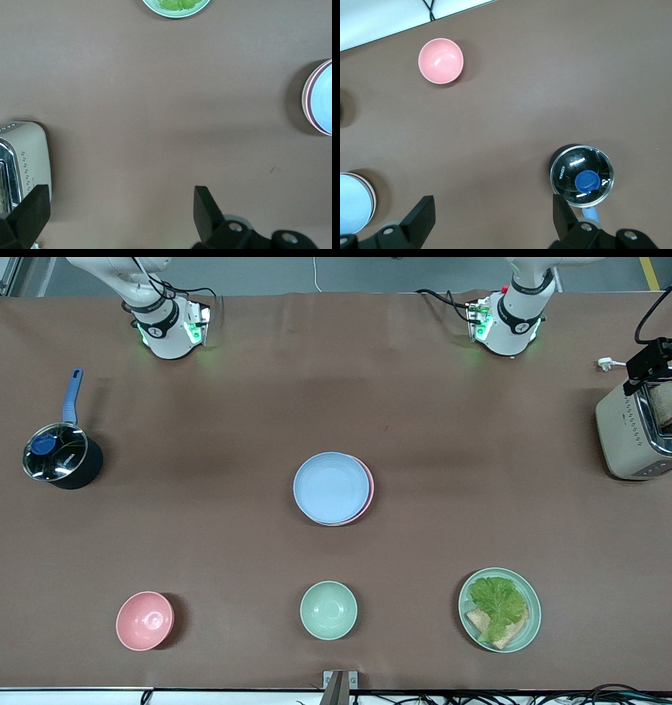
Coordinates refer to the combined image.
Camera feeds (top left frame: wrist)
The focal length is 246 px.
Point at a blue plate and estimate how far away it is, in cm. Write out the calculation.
Pixel: (326, 99)
Edge pixels: (324, 70), (324, 129)
Size in pixels = 129 - 70 = 59 px
Actual size ≈ 14.1 cm
Distance = focal length * actual size / size in pixels = 246 * 14.1 / 59 = 58.8 cm
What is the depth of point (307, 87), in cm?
59.1
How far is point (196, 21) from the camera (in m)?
0.611
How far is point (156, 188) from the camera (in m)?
0.671
